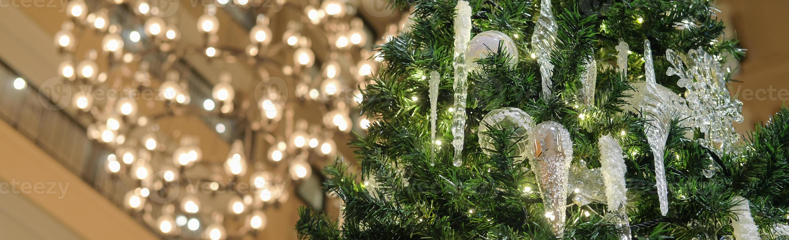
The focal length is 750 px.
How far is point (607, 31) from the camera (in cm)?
115.2
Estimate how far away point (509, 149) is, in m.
0.95
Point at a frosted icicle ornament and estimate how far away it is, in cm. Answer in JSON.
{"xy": [656, 126], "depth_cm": 97.5}
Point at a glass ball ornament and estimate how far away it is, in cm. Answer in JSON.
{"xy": [507, 123], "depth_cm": 96.9}
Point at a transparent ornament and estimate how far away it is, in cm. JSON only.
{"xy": [708, 99], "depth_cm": 115.2}
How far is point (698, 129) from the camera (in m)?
1.14
